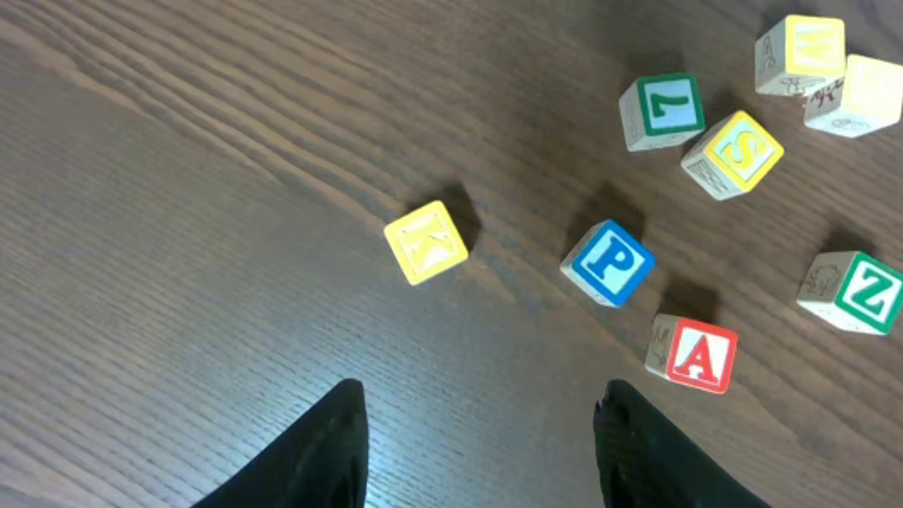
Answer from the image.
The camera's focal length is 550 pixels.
If a robot misplaced the blue-lettered cube near (x=663, y=116) onto the yellow cube near (x=424, y=238)'s location, which direction in the image fixes it, left or right? Answer: right
Measuring the gap starting at the blue-lettered cube near (x=663, y=116) and ending at the gripper, which direction would the ruler point, from the camera's view, left or right? Answer: left
If this picture were rotated 90 degrees counterclockwise, which of the blue-lettered cube near (x=663, y=116) or the yellow cube near (x=424, y=238) would be further left? Answer: the blue-lettered cube
